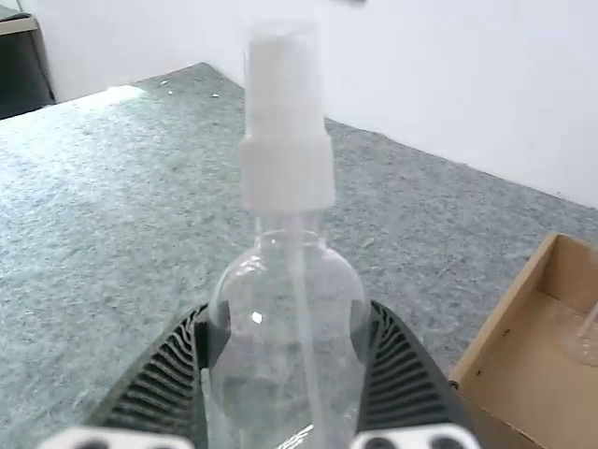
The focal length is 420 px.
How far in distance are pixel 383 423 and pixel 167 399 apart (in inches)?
1.76

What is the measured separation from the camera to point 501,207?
39.4 centimetres

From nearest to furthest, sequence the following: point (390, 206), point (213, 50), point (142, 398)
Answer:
point (142, 398) → point (390, 206) → point (213, 50)

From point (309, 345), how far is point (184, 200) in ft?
1.013

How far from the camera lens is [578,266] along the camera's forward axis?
0.290 meters

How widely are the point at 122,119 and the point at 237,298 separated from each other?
18.99 inches

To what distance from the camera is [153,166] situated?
0.437 m

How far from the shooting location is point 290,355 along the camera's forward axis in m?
0.110

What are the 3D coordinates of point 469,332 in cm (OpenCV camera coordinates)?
(10.9, 7.2, 28.6)

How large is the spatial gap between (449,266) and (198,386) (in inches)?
10.83

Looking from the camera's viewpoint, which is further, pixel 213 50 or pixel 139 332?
pixel 213 50

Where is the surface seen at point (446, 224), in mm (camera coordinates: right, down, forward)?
(122, -2, 374)

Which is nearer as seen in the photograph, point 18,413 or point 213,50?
point 18,413

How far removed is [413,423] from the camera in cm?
8.2

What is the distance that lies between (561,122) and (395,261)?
216mm

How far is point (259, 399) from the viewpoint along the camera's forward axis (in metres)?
0.112

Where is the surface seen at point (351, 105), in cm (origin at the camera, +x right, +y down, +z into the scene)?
(5.5, -15.2, 53.3)

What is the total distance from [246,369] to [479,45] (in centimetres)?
40.6

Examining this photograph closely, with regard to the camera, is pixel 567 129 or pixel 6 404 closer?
pixel 6 404

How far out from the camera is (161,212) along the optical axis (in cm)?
37.7

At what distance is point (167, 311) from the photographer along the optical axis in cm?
28.9

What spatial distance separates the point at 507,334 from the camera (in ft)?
0.941

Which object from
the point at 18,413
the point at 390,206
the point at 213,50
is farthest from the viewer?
the point at 213,50
